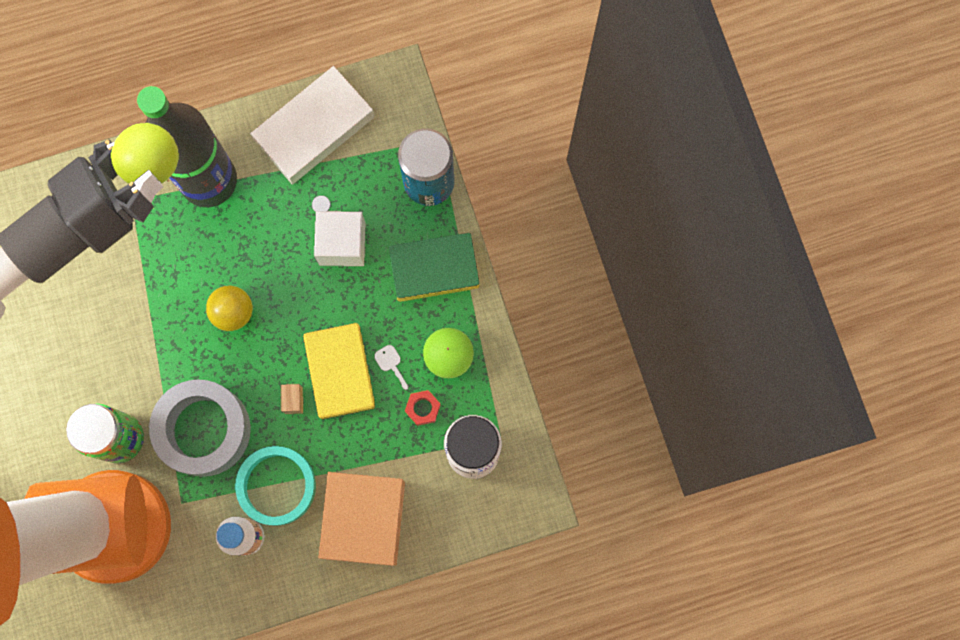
The roll of tape at (170, 414) is roughly 12 cm across.
The true width of the bottle at (239, 536) is 4 cm.
The physical width of the cube at (339, 238) comes out to 6 cm.
Seen from the camera, the cube at (339, 238) lies at a depth of 163 cm.
The image puts the sponge at (339, 371) at a depth of 164 cm.
Edge to edge, the sponge at (339, 371) spans 7 cm.
